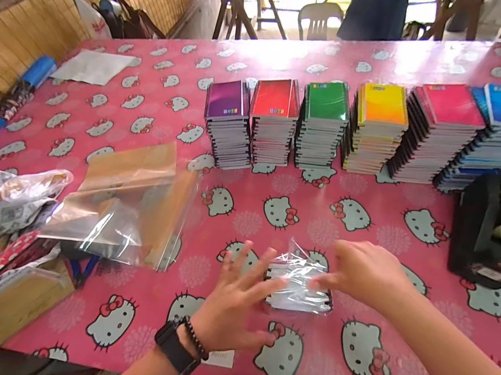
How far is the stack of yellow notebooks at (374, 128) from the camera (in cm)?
55.2
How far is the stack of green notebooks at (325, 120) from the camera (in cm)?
57.1
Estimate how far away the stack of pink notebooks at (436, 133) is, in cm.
52.4
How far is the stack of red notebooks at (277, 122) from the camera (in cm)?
57.9
